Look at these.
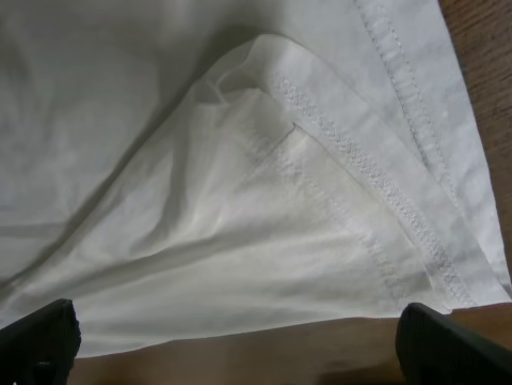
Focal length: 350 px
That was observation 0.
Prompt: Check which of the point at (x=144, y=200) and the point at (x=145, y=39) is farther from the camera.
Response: My answer is the point at (x=144, y=200).

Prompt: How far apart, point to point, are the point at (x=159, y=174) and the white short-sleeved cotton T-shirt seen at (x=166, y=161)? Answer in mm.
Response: ~11 millimeters

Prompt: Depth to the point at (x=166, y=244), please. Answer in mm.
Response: Depth: 204 millimeters.

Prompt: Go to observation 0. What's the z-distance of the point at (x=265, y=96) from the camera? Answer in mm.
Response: That's 137 millimeters.

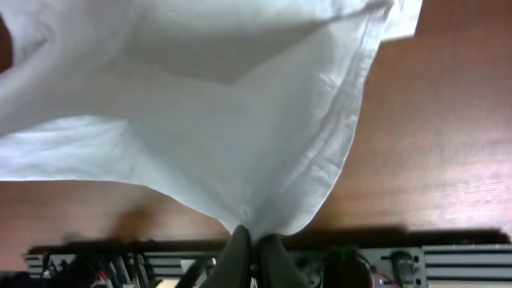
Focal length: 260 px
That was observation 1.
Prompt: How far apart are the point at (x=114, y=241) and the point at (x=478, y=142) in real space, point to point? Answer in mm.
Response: Approximately 622 millimeters.

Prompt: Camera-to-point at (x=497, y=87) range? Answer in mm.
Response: Somewhere near 290 millimeters.

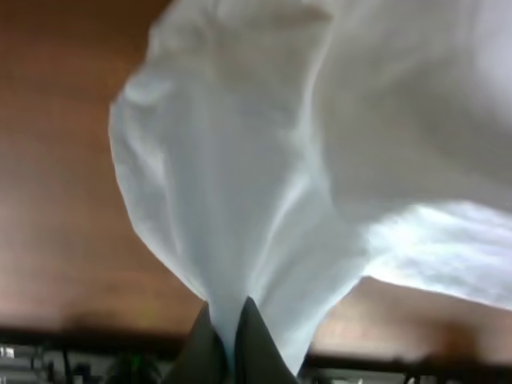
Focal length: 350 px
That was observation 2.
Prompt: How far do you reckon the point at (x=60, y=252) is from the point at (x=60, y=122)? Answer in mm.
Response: Looks like 140 millimeters.

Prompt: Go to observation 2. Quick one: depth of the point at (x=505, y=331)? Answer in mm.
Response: The camera is 503 millimeters from the point at (x=505, y=331).

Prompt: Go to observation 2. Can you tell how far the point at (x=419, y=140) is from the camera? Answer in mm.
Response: 361 millimeters or so.

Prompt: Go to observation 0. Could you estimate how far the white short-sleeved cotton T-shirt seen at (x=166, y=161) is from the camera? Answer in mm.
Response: Maybe 168 millimeters.

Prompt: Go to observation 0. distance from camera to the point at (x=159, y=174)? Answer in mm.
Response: About 174 millimeters from the camera.

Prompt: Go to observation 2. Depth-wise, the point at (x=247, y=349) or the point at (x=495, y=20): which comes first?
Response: The point at (x=247, y=349) is nearer the lens.

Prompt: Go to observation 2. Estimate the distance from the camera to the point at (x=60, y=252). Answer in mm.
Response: 360 millimeters or so.

